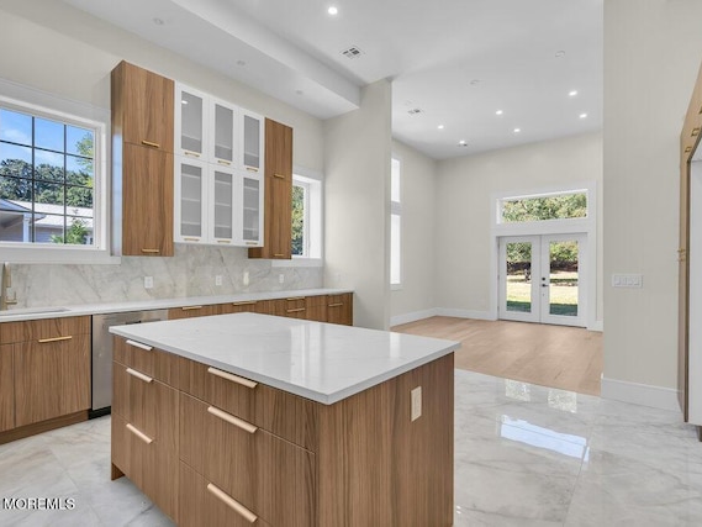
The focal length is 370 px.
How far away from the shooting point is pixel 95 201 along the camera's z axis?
333cm

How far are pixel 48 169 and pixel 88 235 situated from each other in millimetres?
614

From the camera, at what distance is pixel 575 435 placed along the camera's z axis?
2634 millimetres

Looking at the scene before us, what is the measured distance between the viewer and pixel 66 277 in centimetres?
305

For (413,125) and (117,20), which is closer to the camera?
(117,20)

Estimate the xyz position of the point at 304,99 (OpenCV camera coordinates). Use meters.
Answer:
(-0.63, -2.18, 4.93)

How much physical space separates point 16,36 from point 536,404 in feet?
16.8

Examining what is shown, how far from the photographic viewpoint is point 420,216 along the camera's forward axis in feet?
26.4

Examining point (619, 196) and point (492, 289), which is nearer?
point (619, 196)

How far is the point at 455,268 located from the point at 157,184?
256 inches

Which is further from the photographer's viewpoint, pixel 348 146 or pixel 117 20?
pixel 348 146

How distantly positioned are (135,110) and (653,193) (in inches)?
176

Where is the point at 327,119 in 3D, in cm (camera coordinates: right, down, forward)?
(-36, -216, 556)

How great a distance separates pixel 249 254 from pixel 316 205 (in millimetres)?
1506

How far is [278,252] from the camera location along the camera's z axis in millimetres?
4484

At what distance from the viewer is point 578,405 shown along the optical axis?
3.18m

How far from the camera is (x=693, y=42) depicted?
298cm

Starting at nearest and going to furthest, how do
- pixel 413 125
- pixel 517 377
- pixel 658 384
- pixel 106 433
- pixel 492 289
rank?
1. pixel 106 433
2. pixel 658 384
3. pixel 517 377
4. pixel 413 125
5. pixel 492 289

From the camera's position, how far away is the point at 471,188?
8.15 meters

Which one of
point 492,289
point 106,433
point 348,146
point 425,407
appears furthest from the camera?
point 492,289

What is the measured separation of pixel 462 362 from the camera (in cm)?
454

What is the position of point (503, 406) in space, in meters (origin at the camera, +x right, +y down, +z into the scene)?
(1.29, 1.21, 3.14)

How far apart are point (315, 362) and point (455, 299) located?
24.5 ft
